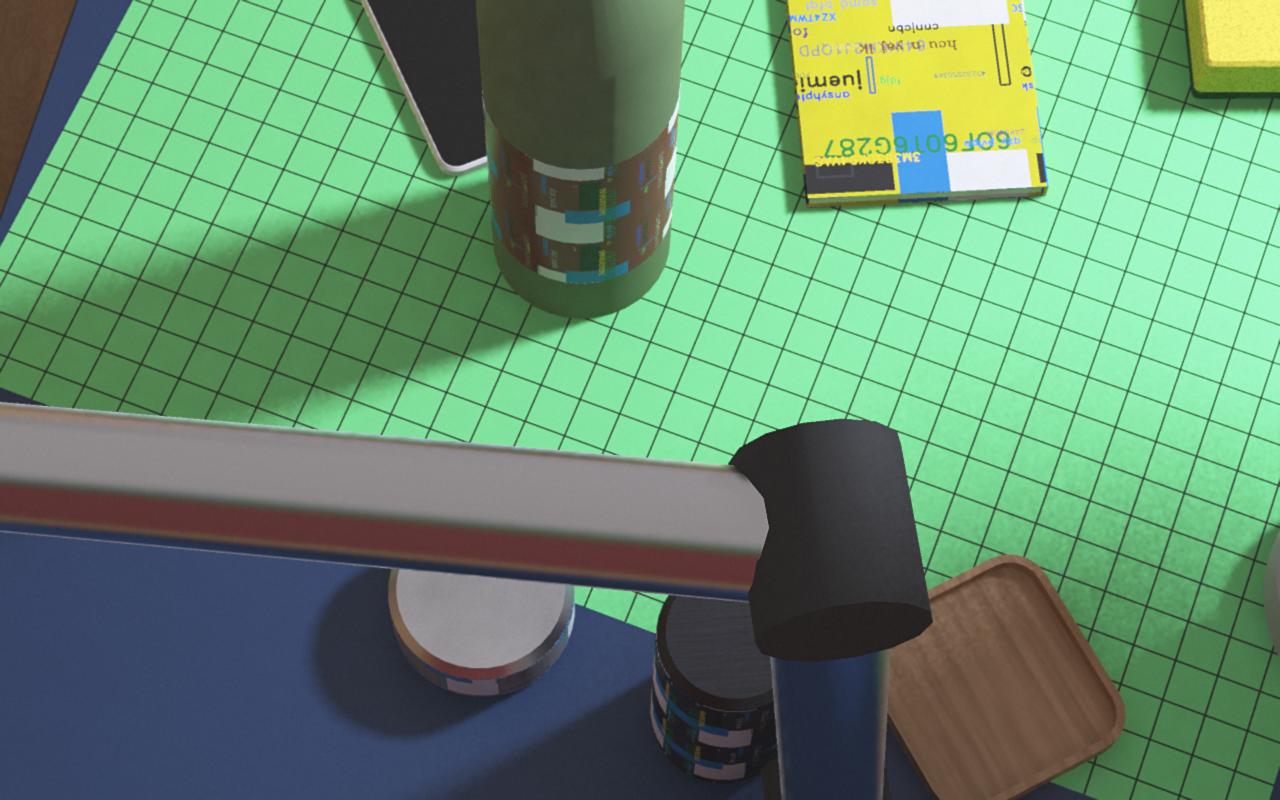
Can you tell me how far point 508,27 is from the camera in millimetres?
1129

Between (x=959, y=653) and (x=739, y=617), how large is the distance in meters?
0.163

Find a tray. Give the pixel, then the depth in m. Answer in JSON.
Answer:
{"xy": [999, 687], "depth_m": 1.272}

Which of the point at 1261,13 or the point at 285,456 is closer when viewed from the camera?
the point at 285,456

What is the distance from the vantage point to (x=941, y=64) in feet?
4.569

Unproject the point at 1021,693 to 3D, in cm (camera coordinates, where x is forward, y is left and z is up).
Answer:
(127.1, -17.6, -13.5)

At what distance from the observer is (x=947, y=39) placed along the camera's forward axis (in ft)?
4.588

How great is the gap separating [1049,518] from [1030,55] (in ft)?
0.811

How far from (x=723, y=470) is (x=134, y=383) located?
0.574m

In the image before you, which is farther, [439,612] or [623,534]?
[439,612]

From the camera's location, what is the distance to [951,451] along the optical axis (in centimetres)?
132.1

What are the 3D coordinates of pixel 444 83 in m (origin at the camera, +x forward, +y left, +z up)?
(1.386, 0.098, 0.159)

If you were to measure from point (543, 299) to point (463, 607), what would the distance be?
0.557 feet

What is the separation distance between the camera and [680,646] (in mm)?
1153

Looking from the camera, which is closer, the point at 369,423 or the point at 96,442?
the point at 96,442

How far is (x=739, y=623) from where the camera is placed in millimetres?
1157

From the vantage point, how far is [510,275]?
52.71 inches

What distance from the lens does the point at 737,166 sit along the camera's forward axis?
1380mm
